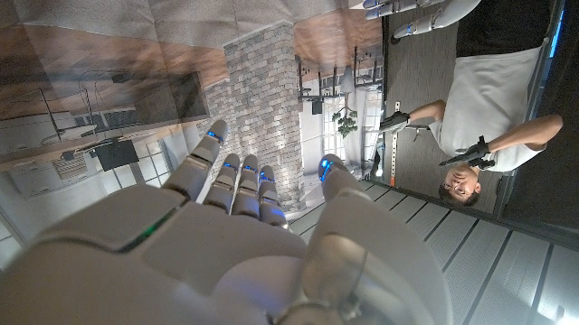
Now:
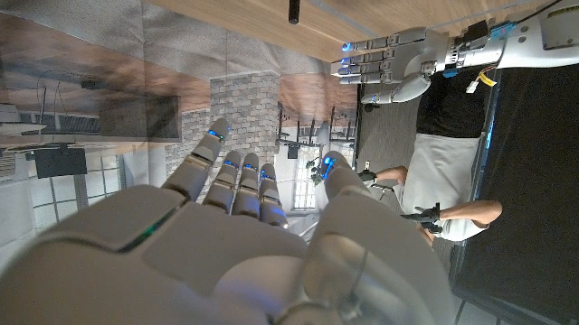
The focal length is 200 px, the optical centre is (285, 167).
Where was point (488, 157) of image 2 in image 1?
[552, 68]
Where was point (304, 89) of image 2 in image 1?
[321, 34]
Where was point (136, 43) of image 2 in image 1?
[147, 25]
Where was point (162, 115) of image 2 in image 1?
[187, 94]
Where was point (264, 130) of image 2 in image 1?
[285, 89]
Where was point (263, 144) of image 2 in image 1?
[286, 105]
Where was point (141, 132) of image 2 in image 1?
[173, 115]
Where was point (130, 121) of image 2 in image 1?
[162, 106]
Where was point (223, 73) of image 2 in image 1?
[235, 36]
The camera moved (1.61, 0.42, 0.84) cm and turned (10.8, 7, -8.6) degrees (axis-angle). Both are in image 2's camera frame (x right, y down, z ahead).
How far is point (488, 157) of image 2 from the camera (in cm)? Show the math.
Match in image 1: (552, 68)
Lens distortion: small, but non-square pixels can throw off triangulation
Estimated depth ≈ 142.0 cm
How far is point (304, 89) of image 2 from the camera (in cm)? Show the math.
Match in image 1: (321, 34)
Lens distortion: small, but non-square pixels can throw off triangulation
Estimated depth ≈ 88.3 cm
